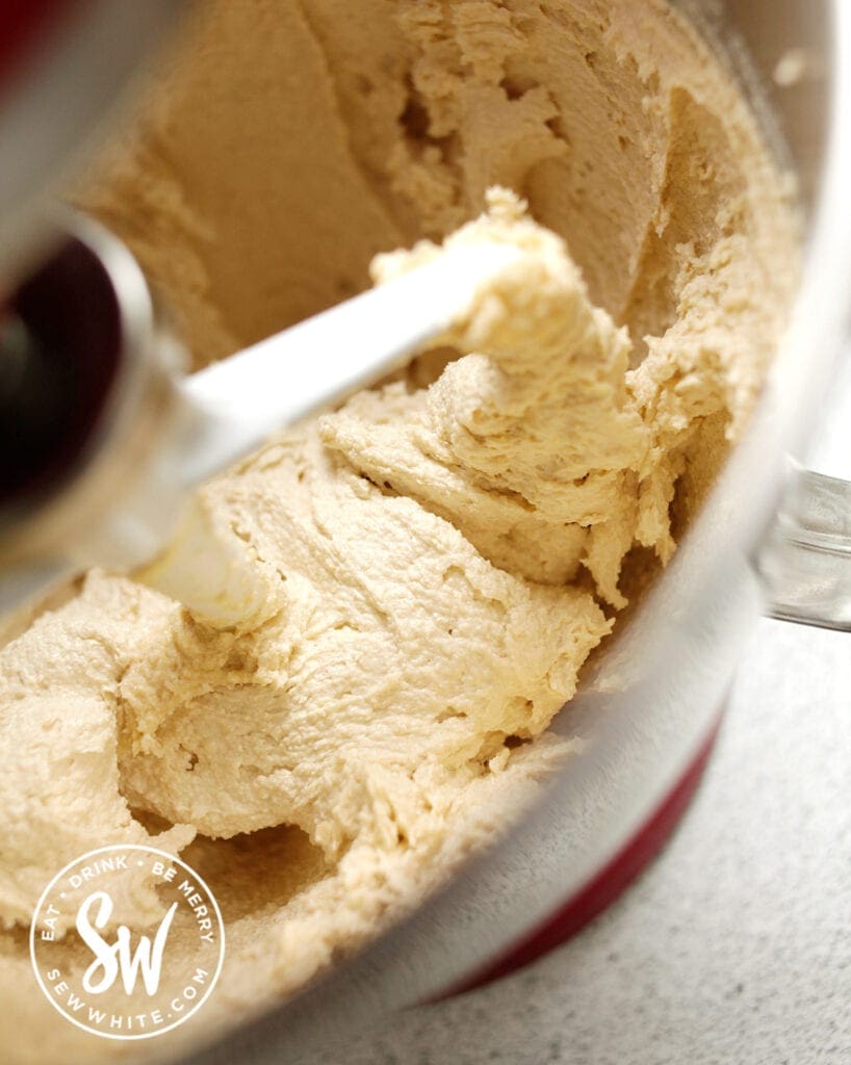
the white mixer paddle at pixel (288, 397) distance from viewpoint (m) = 0.28
